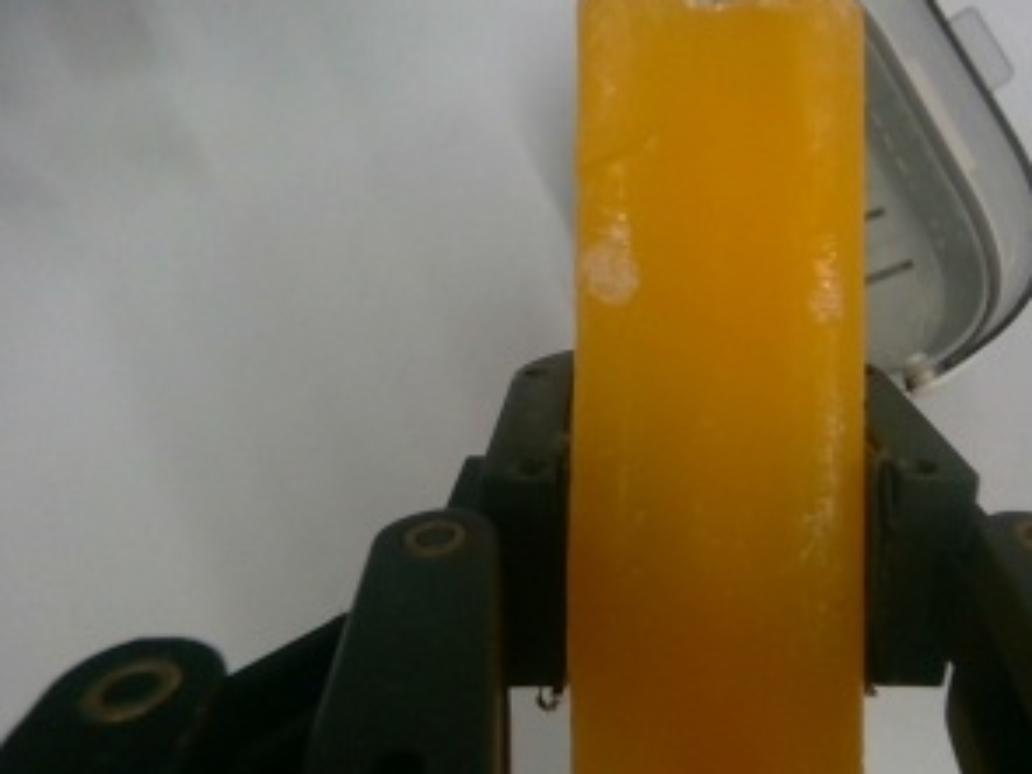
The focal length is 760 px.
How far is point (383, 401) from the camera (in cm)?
22.0
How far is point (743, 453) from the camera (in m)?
0.076
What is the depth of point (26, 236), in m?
0.229
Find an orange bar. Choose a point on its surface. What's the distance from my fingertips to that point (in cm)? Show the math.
Where the fingertips would meet: pixel (688, 429), depth ≈ 11.2 cm
Orange bar: pixel (715, 530), depth ≈ 7.6 cm
Forward = object depth - fingertip depth = 7.6 - 11.2 = -3.6 cm
Right of the fingertips ≈ 0.0 cm
Down from the fingertips ≈ 0.7 cm
Distance = √(forward² + right² + down²) = √((-3.6)² + 0.0² + 0.7²) = 3.7 cm
